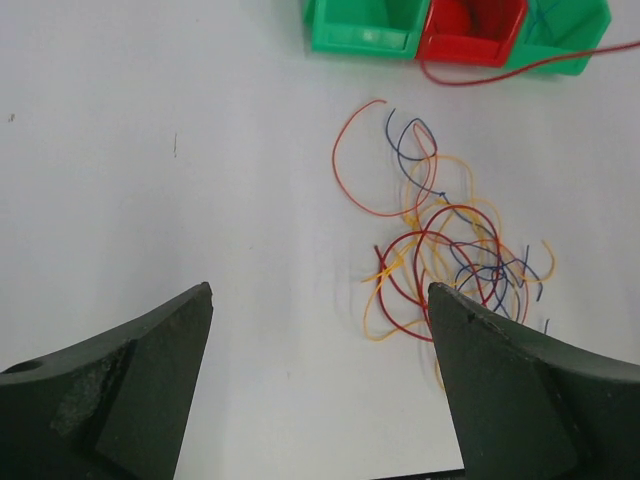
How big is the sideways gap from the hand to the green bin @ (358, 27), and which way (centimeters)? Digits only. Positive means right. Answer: 4.0
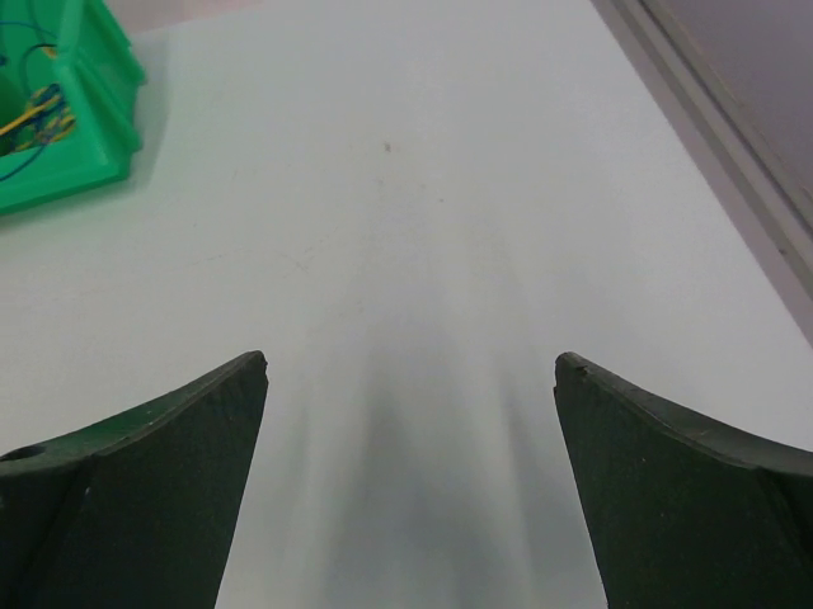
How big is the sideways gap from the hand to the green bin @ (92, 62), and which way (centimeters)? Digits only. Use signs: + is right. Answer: -20.8
